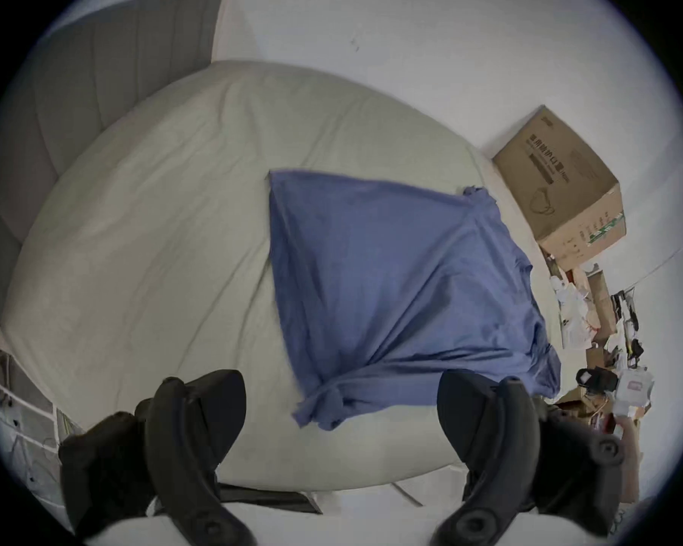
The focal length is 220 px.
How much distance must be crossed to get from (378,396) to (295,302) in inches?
5.15

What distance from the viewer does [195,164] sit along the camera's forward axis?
0.805 ft

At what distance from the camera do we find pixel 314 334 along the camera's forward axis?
210mm

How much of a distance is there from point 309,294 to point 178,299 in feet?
0.460

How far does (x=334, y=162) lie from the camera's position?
340 mm

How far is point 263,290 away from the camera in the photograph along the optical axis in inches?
8.35

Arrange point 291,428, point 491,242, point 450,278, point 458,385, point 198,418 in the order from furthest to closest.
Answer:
point 491,242, point 450,278, point 291,428, point 458,385, point 198,418

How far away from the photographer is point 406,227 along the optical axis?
32.7 centimetres

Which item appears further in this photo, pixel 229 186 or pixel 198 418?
pixel 229 186

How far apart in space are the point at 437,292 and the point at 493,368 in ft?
0.534

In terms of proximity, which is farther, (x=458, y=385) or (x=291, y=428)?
(x=291, y=428)

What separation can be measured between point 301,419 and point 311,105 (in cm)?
61.3

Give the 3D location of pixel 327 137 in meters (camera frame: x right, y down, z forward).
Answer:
(-0.027, -0.269, 0.372)

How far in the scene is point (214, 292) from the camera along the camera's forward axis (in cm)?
19.3

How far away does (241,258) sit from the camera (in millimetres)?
217

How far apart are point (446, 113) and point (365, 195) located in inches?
35.71

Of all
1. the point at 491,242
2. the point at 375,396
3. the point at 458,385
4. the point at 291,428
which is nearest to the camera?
the point at 458,385

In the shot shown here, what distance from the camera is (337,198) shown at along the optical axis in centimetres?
30.1

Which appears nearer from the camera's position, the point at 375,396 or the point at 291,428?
the point at 291,428

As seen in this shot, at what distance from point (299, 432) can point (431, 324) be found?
0.200 metres

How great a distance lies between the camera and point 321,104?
0.448 meters

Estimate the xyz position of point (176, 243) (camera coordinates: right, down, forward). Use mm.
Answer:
(-186, -34, 196)

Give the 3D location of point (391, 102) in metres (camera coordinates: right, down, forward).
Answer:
(0.197, -0.677, 0.666)
